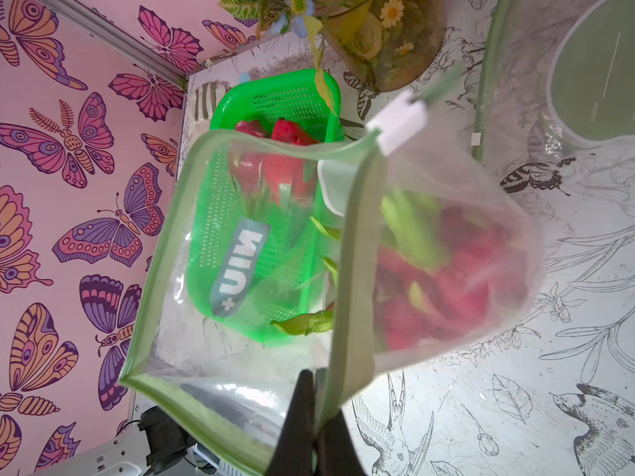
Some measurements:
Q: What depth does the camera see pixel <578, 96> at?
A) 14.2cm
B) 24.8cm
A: B) 24.8cm
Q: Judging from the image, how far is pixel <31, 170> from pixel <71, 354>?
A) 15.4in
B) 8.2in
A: A) 15.4in
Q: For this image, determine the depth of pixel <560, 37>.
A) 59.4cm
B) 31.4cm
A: B) 31.4cm
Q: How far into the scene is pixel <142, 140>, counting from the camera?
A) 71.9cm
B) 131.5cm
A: A) 71.9cm
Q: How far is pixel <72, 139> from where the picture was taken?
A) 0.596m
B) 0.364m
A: A) 0.596m
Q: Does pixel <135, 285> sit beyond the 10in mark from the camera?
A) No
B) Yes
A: B) Yes
